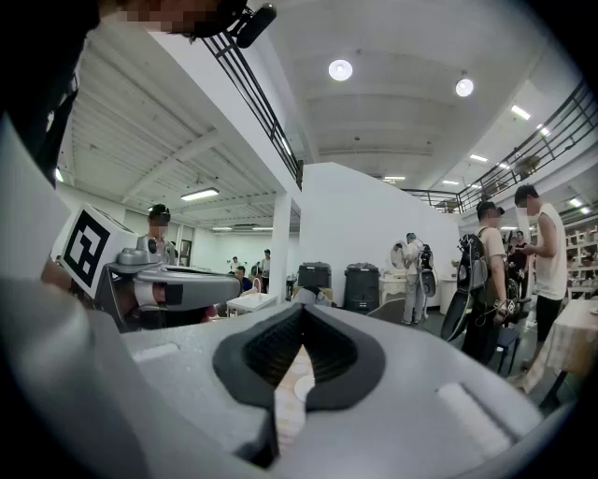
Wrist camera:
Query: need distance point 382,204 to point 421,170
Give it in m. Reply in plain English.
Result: 5.57 metres or so.
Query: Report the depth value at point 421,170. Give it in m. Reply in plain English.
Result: About 5.50 metres.
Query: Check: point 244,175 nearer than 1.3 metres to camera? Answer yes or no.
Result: no
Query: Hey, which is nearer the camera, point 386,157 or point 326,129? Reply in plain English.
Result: The nearer one is point 326,129.
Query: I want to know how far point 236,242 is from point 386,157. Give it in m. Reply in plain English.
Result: roughly 7.62 metres
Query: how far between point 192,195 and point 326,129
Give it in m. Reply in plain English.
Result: Close to 5.04 metres.
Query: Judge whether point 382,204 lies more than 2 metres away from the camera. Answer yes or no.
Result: yes
